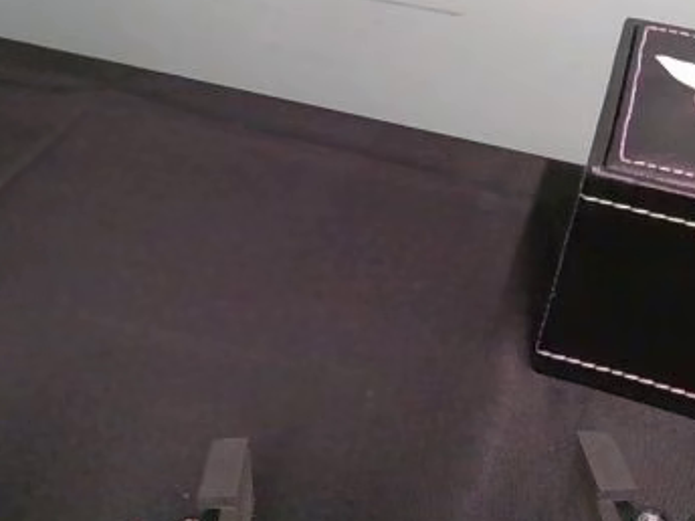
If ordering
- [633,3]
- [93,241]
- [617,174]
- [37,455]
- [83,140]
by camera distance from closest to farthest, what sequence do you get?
[617,174], [37,455], [93,241], [83,140], [633,3]

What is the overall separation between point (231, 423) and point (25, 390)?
3.02 inches

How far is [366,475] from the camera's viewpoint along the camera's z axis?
0.895 feet

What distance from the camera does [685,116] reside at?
0.271 m

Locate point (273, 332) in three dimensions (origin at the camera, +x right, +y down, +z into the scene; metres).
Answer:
(-0.029, 0.028, 0.319)

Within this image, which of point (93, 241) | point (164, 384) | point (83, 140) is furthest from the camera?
point (83, 140)

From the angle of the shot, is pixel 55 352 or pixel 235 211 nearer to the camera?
pixel 55 352

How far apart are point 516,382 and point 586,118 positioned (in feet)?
1.410

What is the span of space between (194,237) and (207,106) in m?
0.111

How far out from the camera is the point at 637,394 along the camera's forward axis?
0.975 ft

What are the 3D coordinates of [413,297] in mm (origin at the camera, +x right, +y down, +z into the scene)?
(28, 15, 337)

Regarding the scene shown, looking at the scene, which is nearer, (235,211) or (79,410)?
(79,410)

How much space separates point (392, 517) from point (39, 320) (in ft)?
0.523

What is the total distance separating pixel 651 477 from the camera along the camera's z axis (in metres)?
0.276

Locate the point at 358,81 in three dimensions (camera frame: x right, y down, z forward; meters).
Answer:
(0.010, -0.167, 0.734)

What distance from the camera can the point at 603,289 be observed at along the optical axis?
0.895ft

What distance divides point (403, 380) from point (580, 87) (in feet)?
1.439

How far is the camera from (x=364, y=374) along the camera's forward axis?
1.000 feet

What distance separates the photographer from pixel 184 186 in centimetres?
38.7

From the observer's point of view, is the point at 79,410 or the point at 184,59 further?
the point at 184,59

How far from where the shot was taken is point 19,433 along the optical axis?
0.280m

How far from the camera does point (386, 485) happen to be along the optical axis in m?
0.270

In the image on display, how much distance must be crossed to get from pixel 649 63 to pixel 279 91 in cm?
52.0
